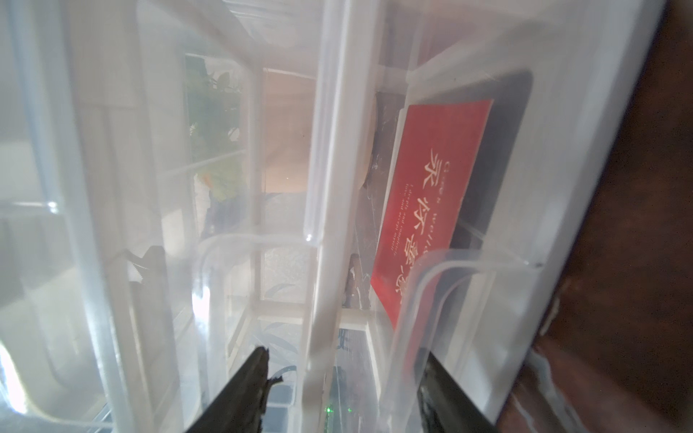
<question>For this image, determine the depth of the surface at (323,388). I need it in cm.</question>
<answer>10 centimeters</answer>
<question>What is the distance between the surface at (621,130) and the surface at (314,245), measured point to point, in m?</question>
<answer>0.09 meters</answer>
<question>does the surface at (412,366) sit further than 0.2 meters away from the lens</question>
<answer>No</answer>
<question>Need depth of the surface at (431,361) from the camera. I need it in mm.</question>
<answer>82 millimeters</answer>
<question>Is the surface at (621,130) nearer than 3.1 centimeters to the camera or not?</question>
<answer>No</answer>
